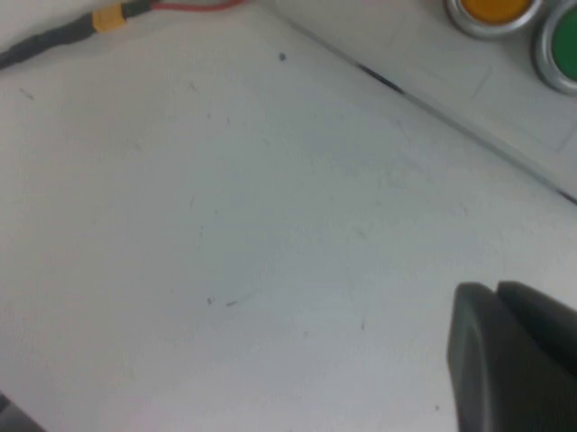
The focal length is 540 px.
Prompt: The surface at (414, 215) is how far from the surface at (43, 264), in centimetres?
Response: 20.1 centimetres

Prompt: Depth reading at the surface at (289, 234), in centimetres?
Response: 27.9 centimetres

Prompt: Find the depth of the surface at (43, 264). Report lengths in centimetres.
Response: 30.2 centimetres

Prompt: What's the camera's distance to the surface at (374, 409), in centimetres?
Response: 28.7 centimetres

Prompt: Need to know the nearer one: the surface at (62, 353) or the surface at (414, 215).
Response: the surface at (414, 215)

